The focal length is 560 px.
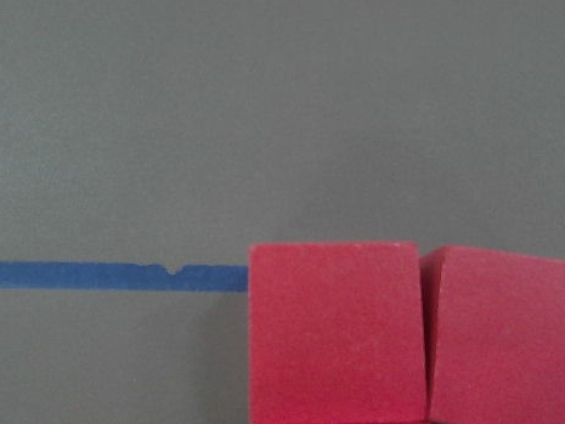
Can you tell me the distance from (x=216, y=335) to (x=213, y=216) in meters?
0.044

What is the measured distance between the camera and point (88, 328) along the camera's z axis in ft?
0.671

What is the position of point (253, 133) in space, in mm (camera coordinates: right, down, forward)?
(-11, -31, 220)

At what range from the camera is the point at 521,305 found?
0.528 ft

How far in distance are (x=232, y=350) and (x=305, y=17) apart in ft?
0.440

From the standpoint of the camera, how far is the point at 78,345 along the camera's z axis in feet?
0.667

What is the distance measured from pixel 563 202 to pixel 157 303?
0.159 m

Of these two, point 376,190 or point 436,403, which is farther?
point 376,190

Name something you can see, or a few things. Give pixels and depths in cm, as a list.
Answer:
- turned block [518, 343]: 15.9 cm
- corner block [335, 329]: 15.9 cm

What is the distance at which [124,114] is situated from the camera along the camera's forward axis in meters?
0.221

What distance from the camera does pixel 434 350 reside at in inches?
6.27

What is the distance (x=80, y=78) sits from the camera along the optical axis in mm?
223

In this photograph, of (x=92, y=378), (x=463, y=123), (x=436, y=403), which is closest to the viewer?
(x=436, y=403)

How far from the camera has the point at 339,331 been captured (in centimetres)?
15.9

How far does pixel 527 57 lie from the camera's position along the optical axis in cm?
22.8

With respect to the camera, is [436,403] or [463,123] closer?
[436,403]

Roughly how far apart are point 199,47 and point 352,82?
0.062 meters

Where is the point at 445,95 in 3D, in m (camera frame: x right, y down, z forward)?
(0.065, -0.046, 0.224)
